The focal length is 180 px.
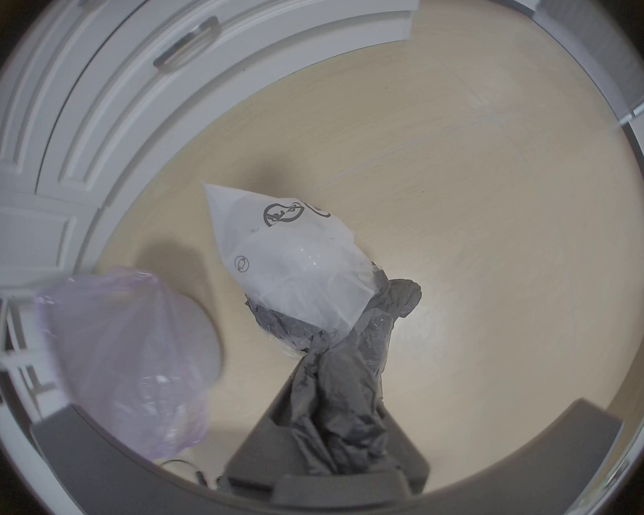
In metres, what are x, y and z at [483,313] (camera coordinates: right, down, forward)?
(0.226, 0.077, 0.202)

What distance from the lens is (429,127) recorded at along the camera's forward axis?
8.70 inches

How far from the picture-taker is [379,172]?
233mm

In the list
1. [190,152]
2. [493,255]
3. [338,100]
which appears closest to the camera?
[493,255]

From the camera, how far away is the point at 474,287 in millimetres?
206

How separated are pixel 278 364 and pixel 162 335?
0.545ft

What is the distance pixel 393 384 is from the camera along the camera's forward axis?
221mm

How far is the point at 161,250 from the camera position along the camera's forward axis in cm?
30.6

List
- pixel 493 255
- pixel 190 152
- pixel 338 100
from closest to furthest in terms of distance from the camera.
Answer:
pixel 493 255 < pixel 338 100 < pixel 190 152

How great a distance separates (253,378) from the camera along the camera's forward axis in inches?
10.18

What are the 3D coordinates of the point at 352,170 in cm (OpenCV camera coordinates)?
(4.2, -12.1, 24.0)

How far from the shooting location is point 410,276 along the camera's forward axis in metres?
0.223

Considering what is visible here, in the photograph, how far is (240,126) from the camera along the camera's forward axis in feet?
0.912

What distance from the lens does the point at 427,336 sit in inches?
8.50

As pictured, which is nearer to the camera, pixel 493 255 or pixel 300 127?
pixel 493 255

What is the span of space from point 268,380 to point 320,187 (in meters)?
0.303

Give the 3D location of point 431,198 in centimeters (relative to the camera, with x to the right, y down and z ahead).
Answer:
(14.7, -8.0, 22.0)

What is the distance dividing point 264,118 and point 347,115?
0.474ft

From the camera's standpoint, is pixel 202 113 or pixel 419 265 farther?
pixel 202 113

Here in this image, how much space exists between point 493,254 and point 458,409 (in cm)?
24.8

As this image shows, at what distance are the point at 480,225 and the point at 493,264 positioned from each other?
0.189ft

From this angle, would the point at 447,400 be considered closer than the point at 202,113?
Yes

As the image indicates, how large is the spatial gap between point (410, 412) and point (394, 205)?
309mm
